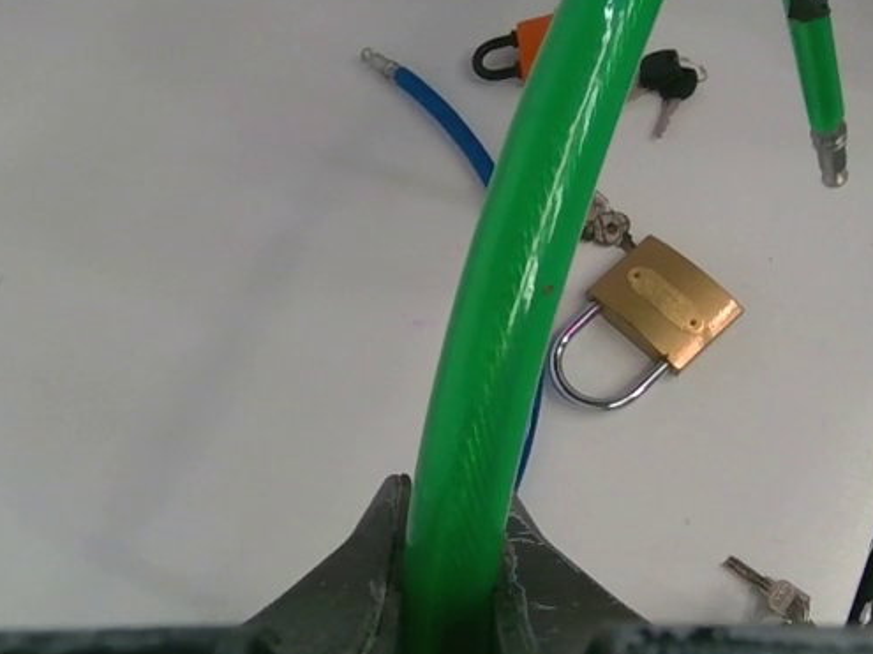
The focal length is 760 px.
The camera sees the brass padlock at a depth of 401 mm.
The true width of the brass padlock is 64 mm.
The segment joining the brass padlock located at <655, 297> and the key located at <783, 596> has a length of 162 mm.
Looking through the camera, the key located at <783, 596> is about 355 mm away.
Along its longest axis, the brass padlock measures 99 mm.
